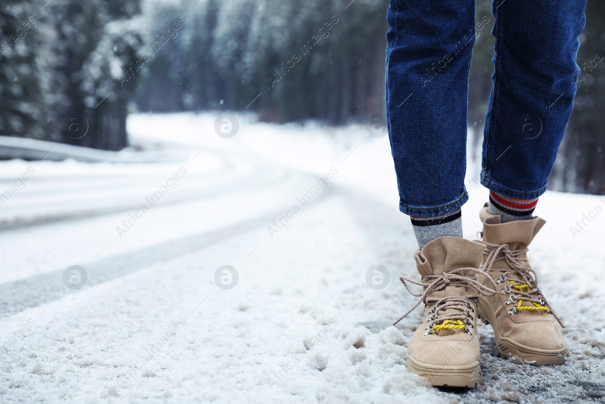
To grasp the beige suede boot @ (x=520, y=294), what opening width is needed? Answer: 9.1 centimeters
The denim jeans cuff @ (x=435, y=209) — depth? Answer: 64.1 centimeters
Estimate the distance between the camera and the gray wool sock @ (x=437, y=227). Answer: 65.3 centimeters
